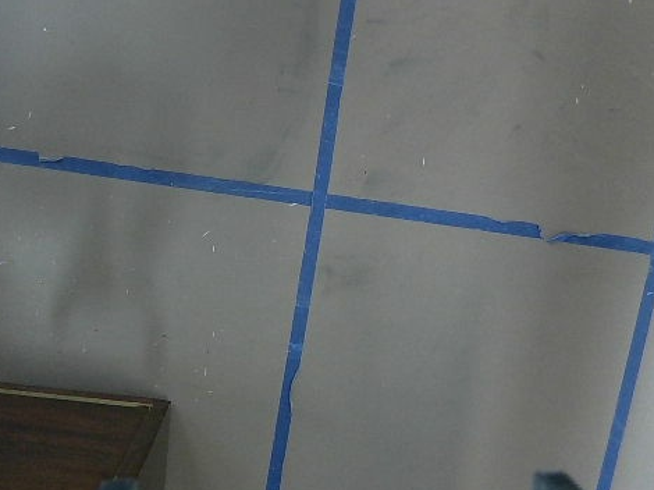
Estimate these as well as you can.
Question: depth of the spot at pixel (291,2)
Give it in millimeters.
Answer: Approx. 424 mm.

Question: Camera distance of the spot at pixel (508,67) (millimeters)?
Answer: Approx. 440 mm.

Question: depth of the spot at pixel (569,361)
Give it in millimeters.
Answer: Approx. 468 mm.

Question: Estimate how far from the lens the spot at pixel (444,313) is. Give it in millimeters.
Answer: Approx. 457 mm.

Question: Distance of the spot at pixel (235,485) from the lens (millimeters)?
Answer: Approx. 461 mm.

